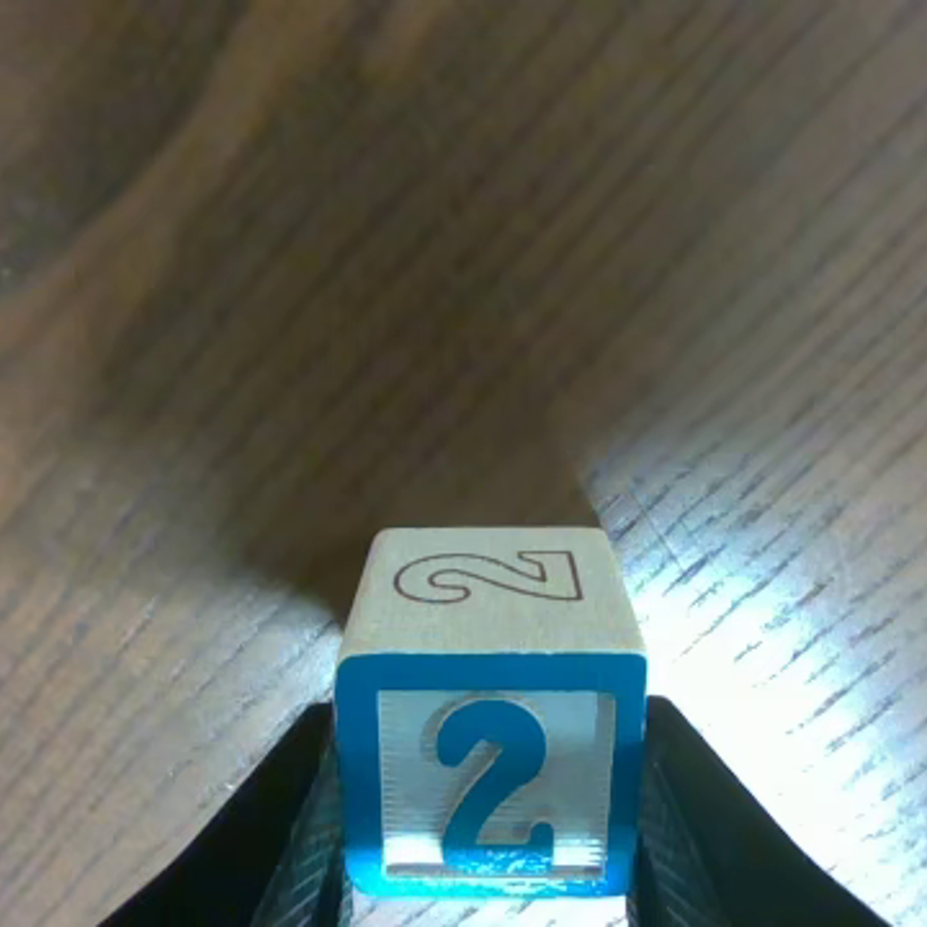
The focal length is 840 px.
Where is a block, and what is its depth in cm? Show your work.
Location: (493, 645)
Edges: (338, 711), (642, 711)
Span in pixels = 642 − 338 = 304 px
Actual span ≈ 2.8 cm
Distance from the camera = focal length × actual span ÷ span in pixels = 840 × 2.8 ÷ 304 = 7.7 cm
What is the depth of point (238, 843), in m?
0.066
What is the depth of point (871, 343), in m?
0.099
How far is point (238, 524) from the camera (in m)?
0.107
